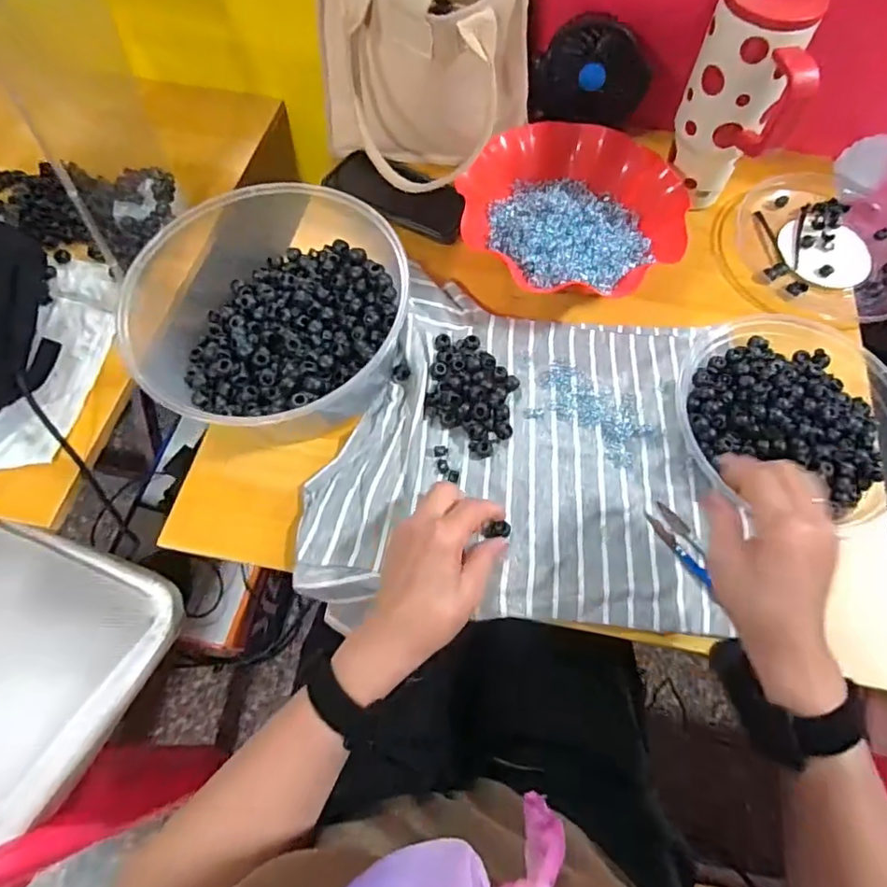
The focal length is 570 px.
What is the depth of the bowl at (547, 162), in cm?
59.1
